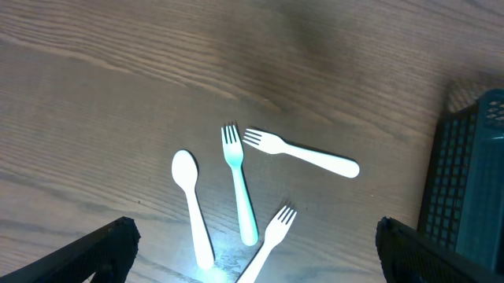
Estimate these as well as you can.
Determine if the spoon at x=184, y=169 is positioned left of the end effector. yes
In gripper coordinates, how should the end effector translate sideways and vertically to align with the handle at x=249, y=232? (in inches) Aligning the claw with the handle at x=249, y=232 in the gripper frame takes 0.2 inches left and 7.2 inches down.
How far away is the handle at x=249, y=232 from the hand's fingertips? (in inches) I'd put it at 10.0 inches.
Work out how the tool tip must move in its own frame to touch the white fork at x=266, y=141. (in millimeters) It's 17 millimeters right, 82 millimeters down and 244 millimeters forward in the gripper's frame.
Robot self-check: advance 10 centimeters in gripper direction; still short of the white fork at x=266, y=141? yes
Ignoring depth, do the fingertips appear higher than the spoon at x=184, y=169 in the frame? No.
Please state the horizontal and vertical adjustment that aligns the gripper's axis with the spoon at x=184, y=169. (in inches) The alignment correction needed for the spoon at x=184, y=169 in the gripper's frame is 3.7 inches left and 4.5 inches down.
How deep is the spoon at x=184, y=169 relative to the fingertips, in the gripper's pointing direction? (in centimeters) Estimated 22.5 centimeters.
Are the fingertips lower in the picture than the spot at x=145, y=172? Yes.
